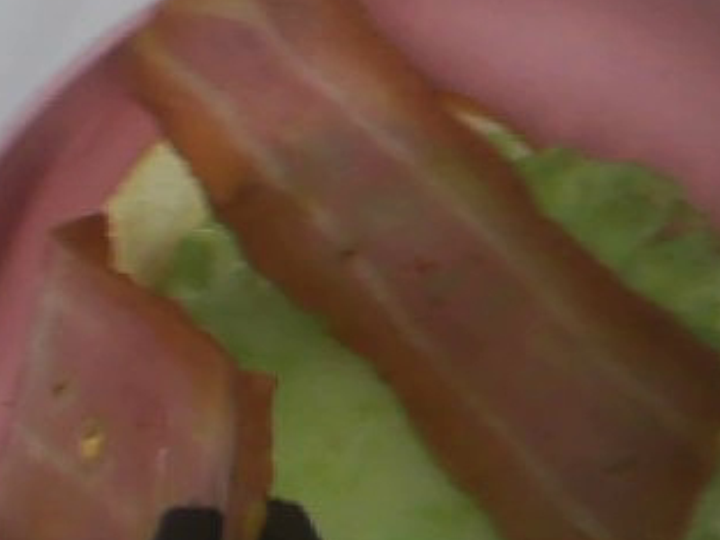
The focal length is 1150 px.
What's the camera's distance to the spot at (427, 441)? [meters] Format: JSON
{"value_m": 0.208}
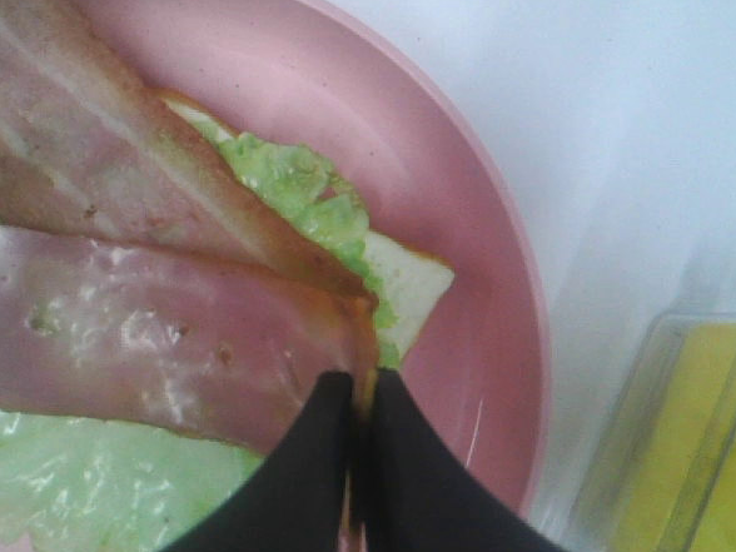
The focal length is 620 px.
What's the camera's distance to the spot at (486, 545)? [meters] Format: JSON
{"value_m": 0.067}
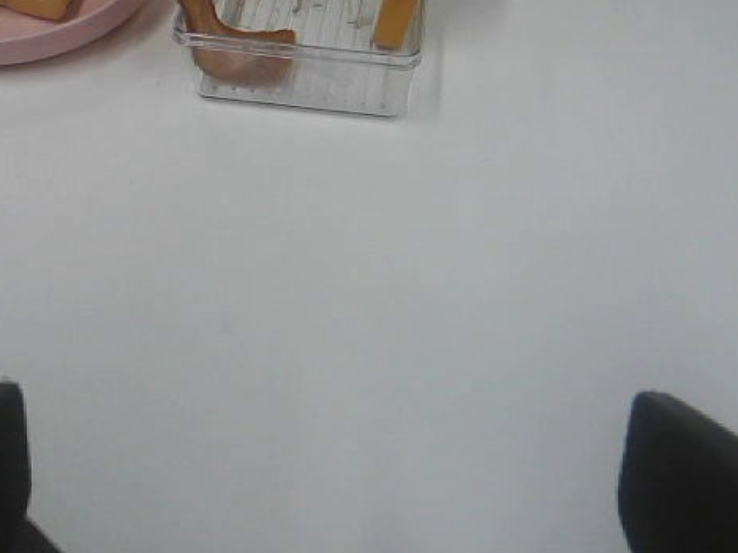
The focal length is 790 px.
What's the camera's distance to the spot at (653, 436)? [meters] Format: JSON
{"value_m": 0.115}
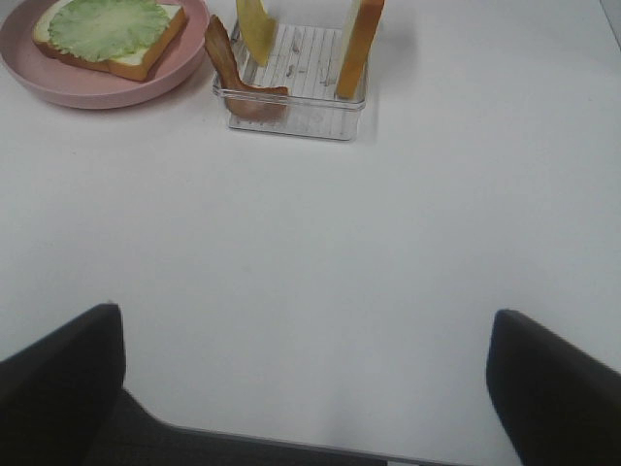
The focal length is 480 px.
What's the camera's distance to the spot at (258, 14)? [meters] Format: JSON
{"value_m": 0.506}
